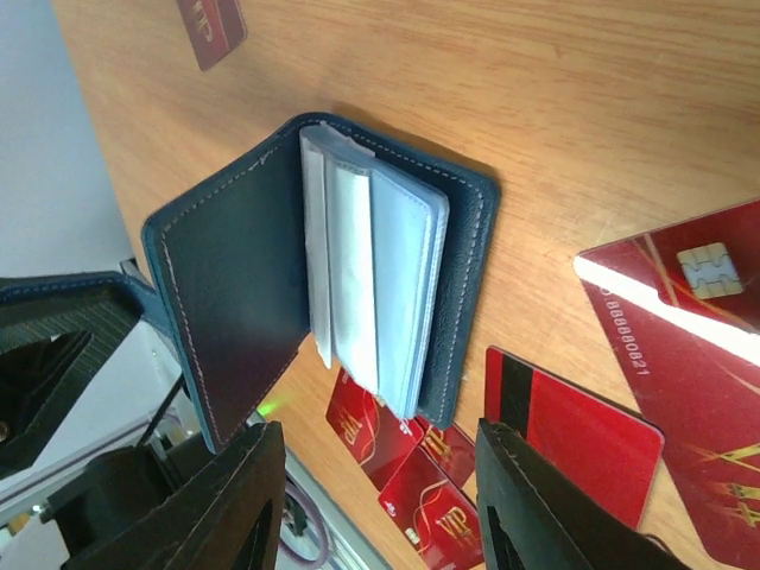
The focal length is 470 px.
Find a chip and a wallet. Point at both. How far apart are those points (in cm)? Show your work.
Chip: pixel (701, 286), depth ~ 9.4 cm
Wallet: pixel (232, 286), depth ~ 14.6 cm
Difference across the image ~ 11.1 cm
Depth difference = 14.6 - 9.4 = 5.2 cm
Straight-line distance = sqrt(difference across the image**2 + depth difference**2) = sqrt(11.1**2 + 5.2**2) = 12.3 cm
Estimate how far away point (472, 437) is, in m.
0.17
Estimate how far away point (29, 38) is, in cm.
43.7
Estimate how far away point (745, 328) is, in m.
0.09
